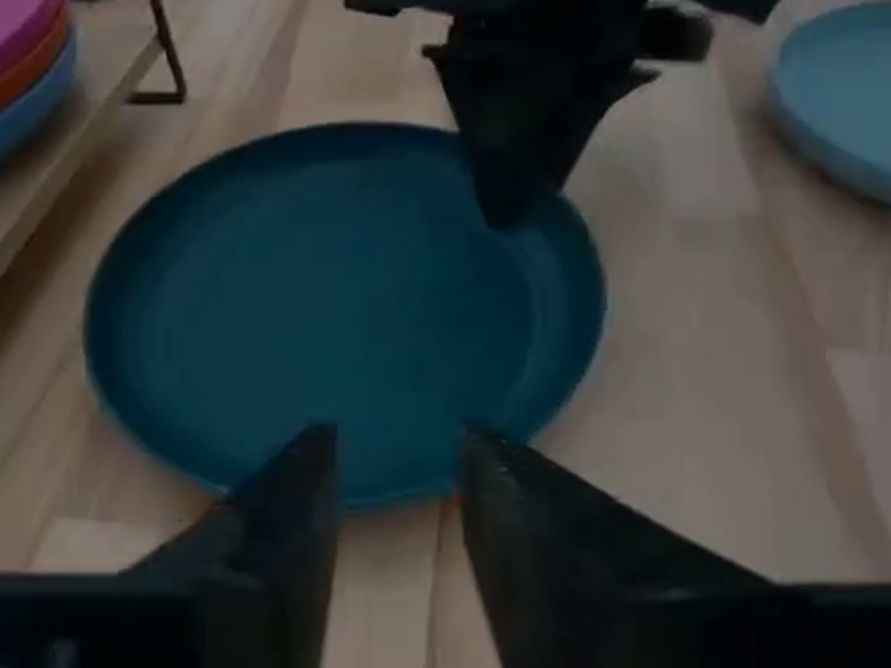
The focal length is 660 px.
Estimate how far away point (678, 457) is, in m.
0.22
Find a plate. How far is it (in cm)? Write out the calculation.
Position in the image: (341, 305)
Endpoints: (86, 316), (603, 316)
Size in the image = 603 − 86 = 517 px
Real size ≈ 19.7 cm
Depth = focal length × real size / size in the image = 660 × 19.7 / 517 = 25.1 cm
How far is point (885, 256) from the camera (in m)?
0.28
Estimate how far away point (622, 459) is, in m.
0.23
